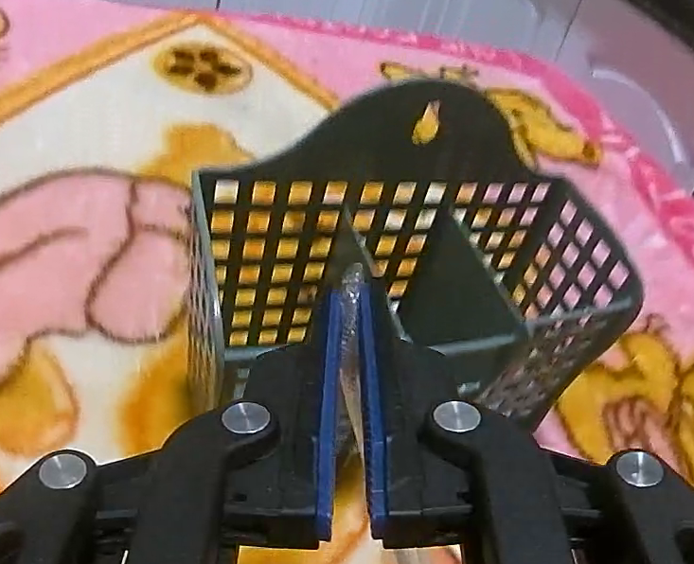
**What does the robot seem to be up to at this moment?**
It seems to be holding a slim, clear or silvery item in its jaws at a dark compartmented basket, perhaps to place it inside.

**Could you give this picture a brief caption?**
Gripper over a divided basket

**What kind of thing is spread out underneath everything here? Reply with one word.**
Blanket

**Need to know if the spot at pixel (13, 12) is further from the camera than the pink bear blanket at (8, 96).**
yes

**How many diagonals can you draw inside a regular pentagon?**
A regular pentagon has five diagonals.

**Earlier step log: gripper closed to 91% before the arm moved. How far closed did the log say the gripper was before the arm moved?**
91%

